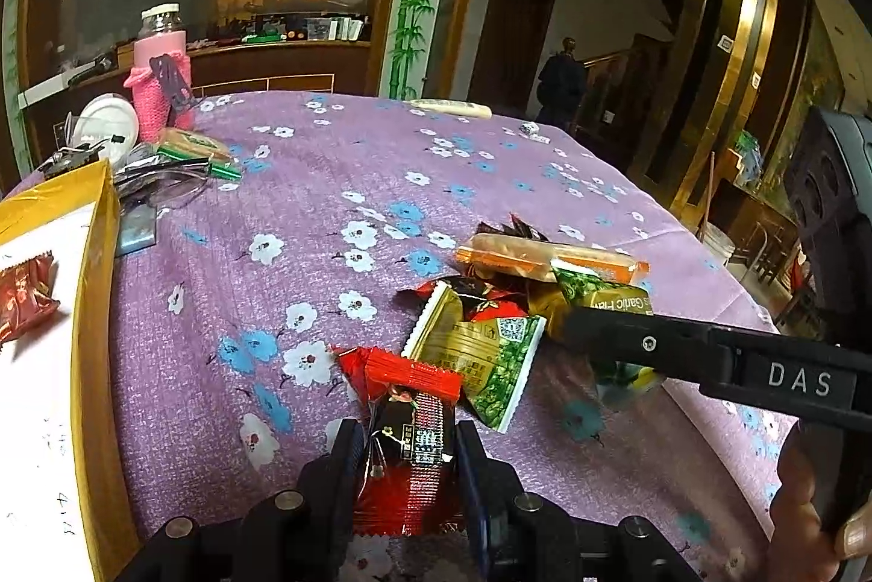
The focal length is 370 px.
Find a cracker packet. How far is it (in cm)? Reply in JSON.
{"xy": [489, 343], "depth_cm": 14.8}
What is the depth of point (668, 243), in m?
0.343
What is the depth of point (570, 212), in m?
0.337
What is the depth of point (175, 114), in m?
0.289
